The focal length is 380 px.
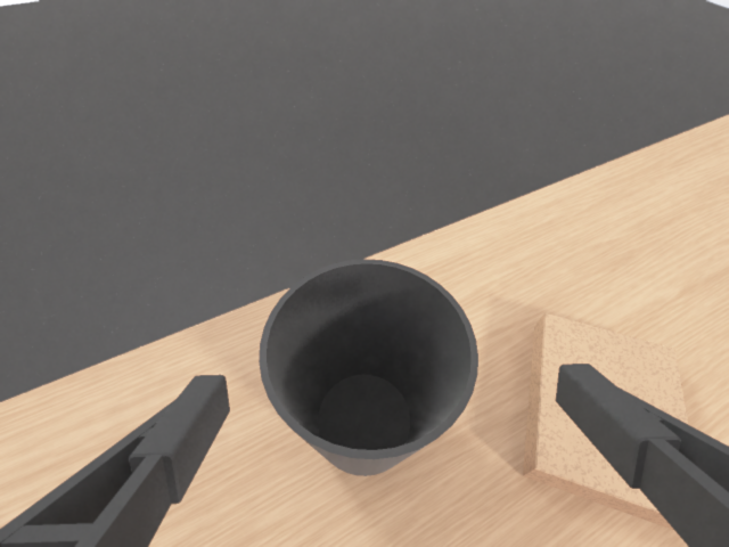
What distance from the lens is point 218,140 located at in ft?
6.494

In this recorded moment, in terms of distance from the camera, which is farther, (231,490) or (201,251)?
(201,251)

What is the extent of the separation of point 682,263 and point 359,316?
30.1 cm

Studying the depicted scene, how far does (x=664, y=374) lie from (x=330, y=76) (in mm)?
2579

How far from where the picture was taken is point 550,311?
29.7cm

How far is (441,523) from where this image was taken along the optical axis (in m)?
0.211

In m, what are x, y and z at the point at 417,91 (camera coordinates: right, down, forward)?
(0.322, -1.105, 2.337)

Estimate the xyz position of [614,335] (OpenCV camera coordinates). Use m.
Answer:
(0.170, 0.042, 0.261)

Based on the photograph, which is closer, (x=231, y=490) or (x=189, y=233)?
(x=231, y=490)

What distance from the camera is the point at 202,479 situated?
0.727ft

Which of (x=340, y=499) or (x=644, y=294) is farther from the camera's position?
(x=644, y=294)

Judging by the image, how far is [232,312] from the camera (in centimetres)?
29.1

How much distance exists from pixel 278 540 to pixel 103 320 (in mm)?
1398

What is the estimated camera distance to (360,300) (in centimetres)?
20.6

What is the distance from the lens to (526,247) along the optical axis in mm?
338

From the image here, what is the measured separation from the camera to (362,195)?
1.741 metres

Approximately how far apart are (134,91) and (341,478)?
2.719m
